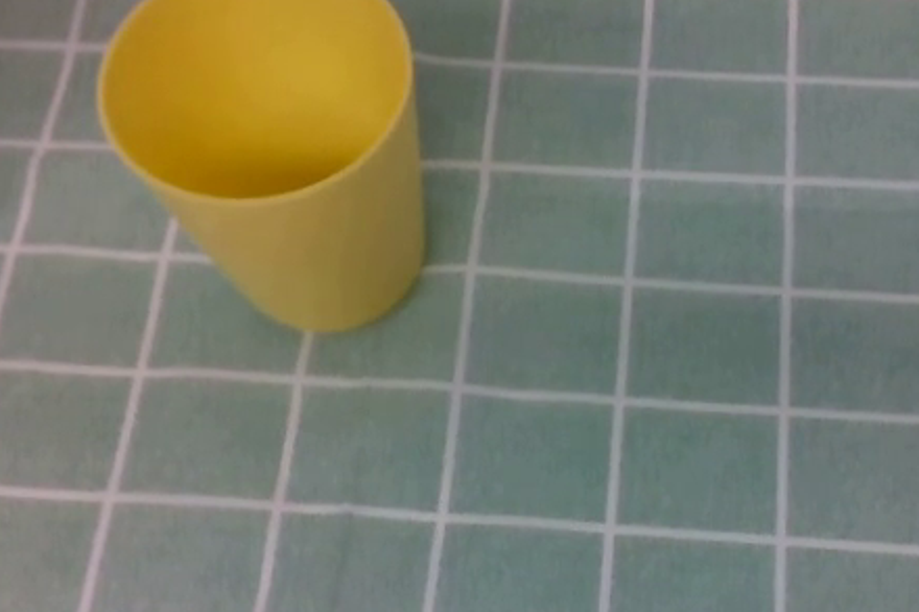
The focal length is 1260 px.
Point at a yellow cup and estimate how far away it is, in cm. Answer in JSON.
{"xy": [272, 130], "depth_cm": 38.1}
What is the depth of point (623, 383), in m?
0.380
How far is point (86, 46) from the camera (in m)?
0.428
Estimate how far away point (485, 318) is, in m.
0.388
